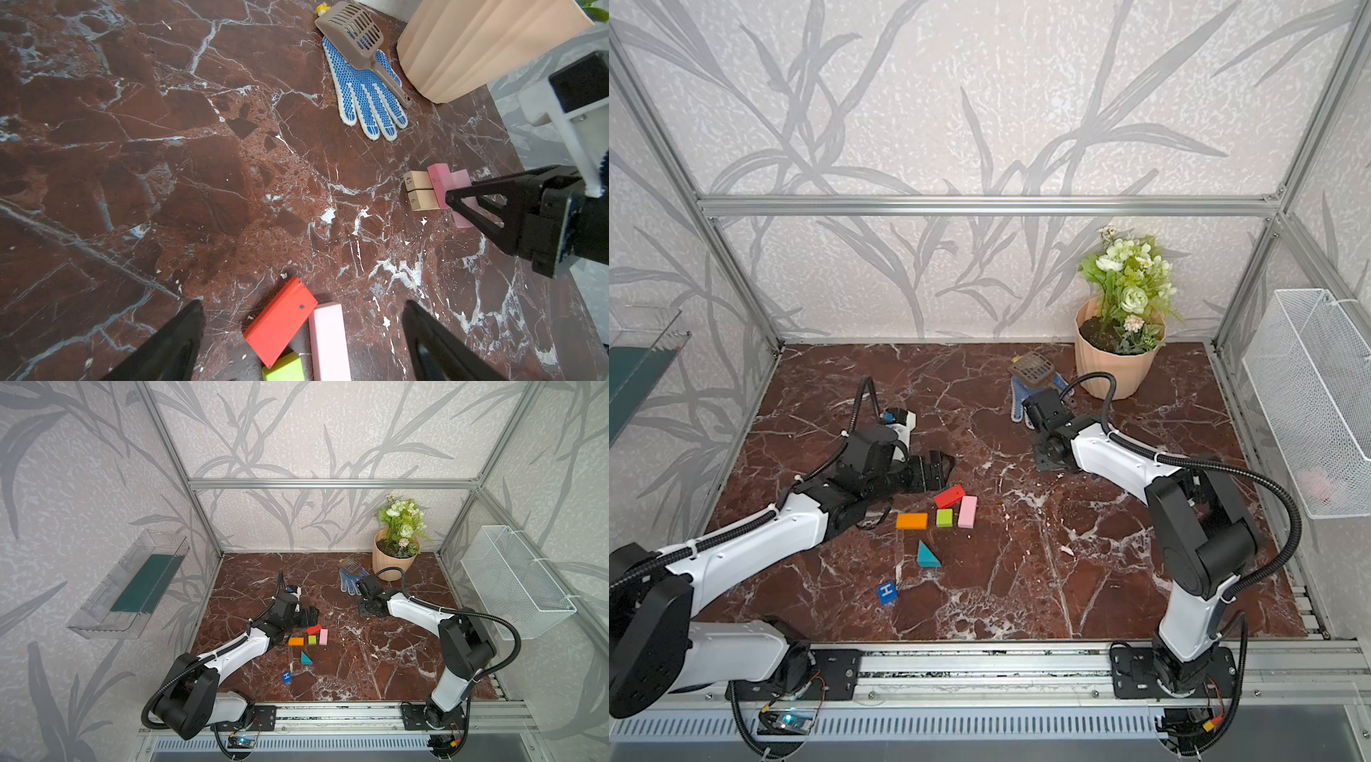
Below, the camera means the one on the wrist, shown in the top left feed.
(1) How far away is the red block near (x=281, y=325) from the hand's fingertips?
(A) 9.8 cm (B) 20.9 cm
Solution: A
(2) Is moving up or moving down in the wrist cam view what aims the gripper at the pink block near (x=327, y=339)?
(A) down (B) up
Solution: A
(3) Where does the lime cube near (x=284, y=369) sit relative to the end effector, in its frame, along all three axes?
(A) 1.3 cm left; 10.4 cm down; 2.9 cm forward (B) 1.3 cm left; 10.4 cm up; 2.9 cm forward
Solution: A
